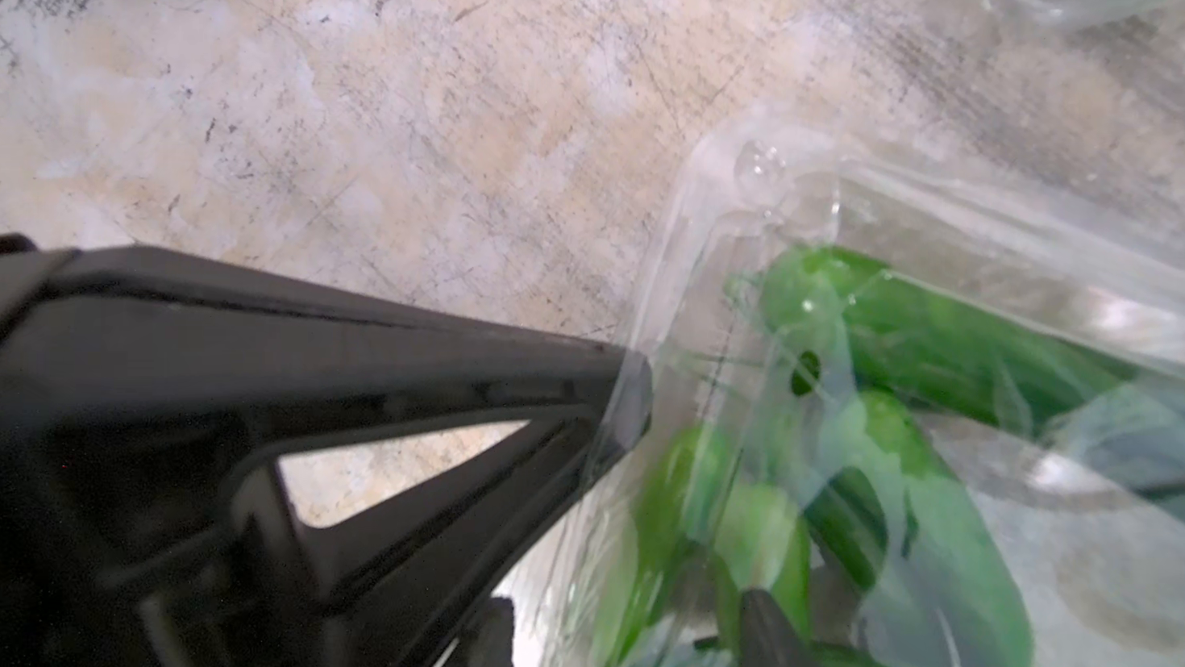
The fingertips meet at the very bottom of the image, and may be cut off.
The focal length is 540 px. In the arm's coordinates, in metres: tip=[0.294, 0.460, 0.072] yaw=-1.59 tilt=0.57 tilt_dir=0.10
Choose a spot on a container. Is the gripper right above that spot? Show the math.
Container: pixel (1134, 585)
Spot straight below the gripper: (642, 541)
Gap right in the picture ≈ 0.130 m
Gap up in the picture ≈ -0.008 m
Picture right, in the arm's axes = (cos(yaw), sin(yaw)) = (cos(-1.59), sin(-1.59)) = (-0.019, -1.000)
Picture up, in the arm's axes = (-sin(yaw), cos(yaw)) = (1.000, -0.019)
Move = gap right × picture right + gap up × picture up = 0.130 × (-0.019, -1.000) + (-0.008) × (1.000, -0.019) = (-0.010, -0.130) m
Target = tip + move = (0.294, 0.460) + (-0.010, -0.130) = (0.284, 0.330) m
Distance to move = √((-0.010)² + (-0.130)²) = 0.130 m
Lined up (within 0.02 m)? 0.130 ≥ 0.02, so no
